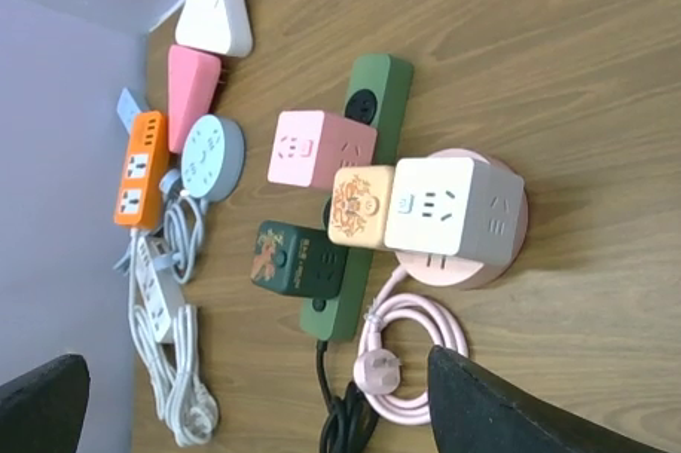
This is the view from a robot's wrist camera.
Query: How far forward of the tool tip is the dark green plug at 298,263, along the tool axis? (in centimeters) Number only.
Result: 23.0
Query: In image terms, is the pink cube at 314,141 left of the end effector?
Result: No
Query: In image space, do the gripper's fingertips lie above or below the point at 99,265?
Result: Below
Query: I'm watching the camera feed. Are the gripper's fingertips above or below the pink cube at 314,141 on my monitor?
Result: Below
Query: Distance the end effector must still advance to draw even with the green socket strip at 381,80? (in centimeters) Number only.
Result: 35.3
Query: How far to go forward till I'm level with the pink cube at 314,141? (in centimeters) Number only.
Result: 28.9
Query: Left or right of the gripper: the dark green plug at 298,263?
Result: right
